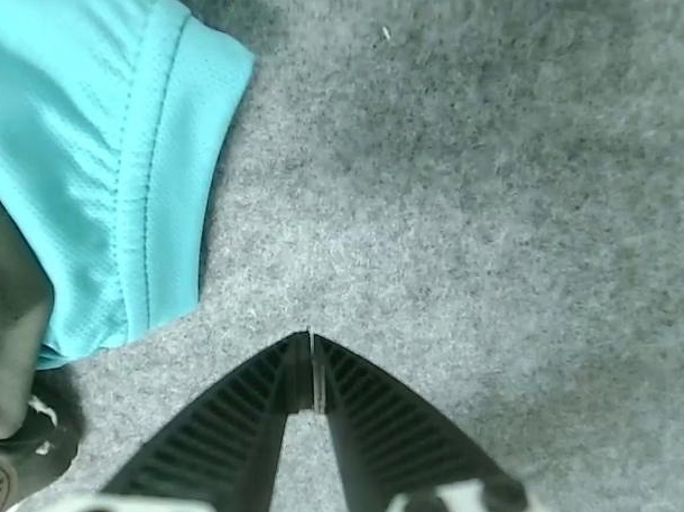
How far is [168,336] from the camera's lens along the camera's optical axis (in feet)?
0.60

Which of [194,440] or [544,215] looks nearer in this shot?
[194,440]

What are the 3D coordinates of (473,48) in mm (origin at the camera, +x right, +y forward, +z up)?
(39, 150, 61)

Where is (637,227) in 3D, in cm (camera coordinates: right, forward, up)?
(9.9, 17.1, 0.9)

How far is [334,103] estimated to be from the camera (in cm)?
15.5

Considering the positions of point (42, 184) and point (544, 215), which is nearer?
point (42, 184)

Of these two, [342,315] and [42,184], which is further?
[342,315]

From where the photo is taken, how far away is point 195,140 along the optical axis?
133 mm

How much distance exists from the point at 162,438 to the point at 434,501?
0.05 m

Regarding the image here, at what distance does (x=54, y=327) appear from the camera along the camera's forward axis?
0.14 m

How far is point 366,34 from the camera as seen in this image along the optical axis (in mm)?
148

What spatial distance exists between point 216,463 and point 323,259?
3.74 inches

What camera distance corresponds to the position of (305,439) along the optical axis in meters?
0.20

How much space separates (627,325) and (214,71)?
16.4cm

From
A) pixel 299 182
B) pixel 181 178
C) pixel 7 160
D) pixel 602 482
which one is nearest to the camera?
pixel 7 160

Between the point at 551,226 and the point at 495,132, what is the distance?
0.04 m

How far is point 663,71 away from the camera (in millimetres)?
153

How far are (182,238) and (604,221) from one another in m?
0.14

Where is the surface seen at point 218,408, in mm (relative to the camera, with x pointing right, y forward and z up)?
(-25, 100, -30)

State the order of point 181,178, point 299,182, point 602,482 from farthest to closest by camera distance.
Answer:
point 602,482
point 299,182
point 181,178

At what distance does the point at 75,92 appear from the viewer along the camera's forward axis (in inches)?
4.62

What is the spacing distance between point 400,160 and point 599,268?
0.08 meters

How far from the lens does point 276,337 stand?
0.605ft
